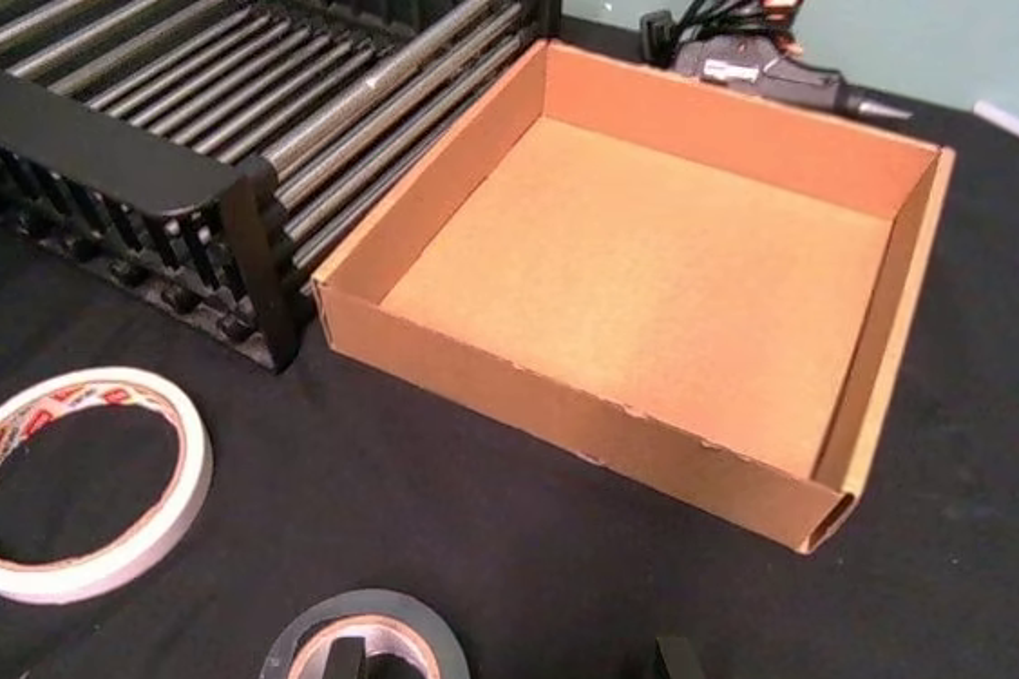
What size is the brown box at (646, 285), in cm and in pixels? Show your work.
Actual size ≈ 20.0 cm
Edges: (377, 208), (899, 357)
Size in the image = √((899 − 377)² + (357 − 208)²) = 543 px
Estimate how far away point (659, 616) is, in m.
0.23
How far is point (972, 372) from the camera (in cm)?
28.8
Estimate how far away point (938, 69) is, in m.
0.39
